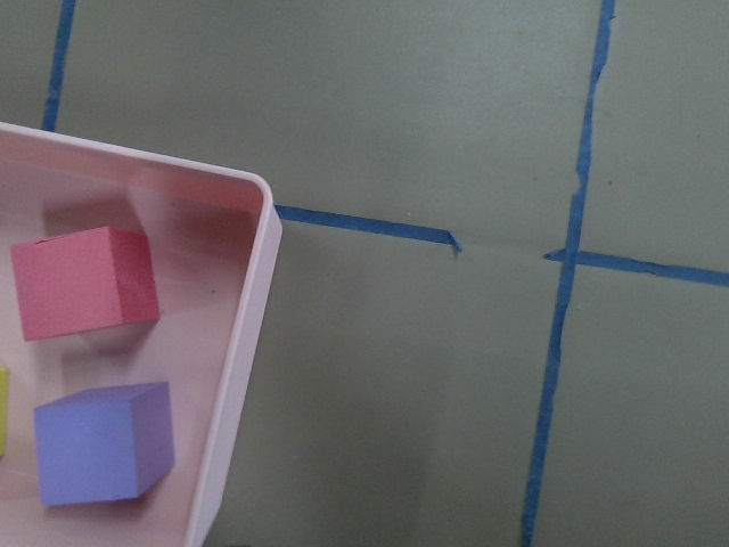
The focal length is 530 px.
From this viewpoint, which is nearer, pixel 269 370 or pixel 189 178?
pixel 189 178

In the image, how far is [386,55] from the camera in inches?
15.48

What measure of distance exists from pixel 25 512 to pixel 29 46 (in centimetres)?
34.5

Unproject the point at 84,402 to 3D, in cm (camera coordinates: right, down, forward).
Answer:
(-17.6, 8.2, 32.9)

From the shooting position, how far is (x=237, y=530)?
382mm

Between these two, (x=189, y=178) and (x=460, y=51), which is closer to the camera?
(x=189, y=178)

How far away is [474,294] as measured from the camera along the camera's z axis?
38.7 centimetres

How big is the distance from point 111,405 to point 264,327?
112mm

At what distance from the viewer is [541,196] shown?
0.39 meters

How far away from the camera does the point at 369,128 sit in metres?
0.39

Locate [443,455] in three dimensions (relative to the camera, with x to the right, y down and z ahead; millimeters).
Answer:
(56, 133, 383)

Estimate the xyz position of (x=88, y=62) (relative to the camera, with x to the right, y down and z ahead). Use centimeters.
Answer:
(-20.8, -15.7, 39.4)

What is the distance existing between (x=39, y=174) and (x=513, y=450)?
15.85 inches

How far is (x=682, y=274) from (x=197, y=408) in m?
0.37

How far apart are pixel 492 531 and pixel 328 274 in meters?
0.22

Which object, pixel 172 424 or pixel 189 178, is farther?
pixel 172 424

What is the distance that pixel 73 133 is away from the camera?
0.39 meters

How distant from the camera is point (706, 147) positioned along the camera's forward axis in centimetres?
38.9

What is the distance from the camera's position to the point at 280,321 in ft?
1.27

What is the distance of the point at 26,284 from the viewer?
0.33 metres

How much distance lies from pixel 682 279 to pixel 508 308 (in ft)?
0.43
